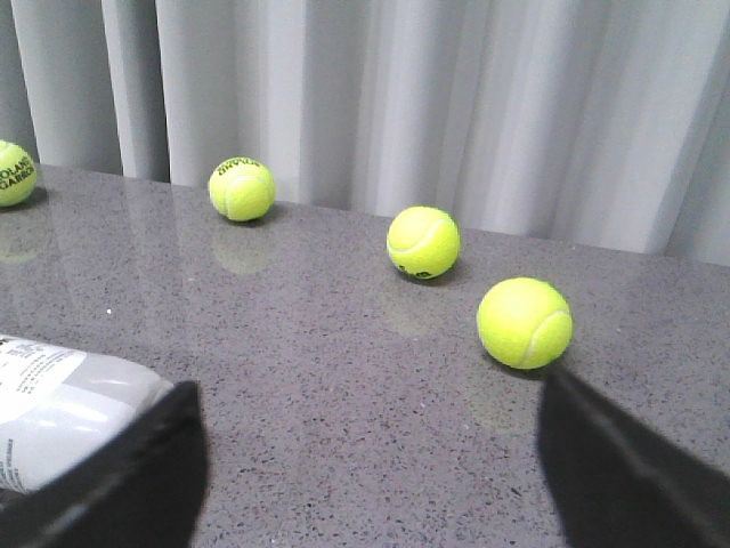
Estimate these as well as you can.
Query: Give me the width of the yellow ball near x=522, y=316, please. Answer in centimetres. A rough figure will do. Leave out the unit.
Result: 6
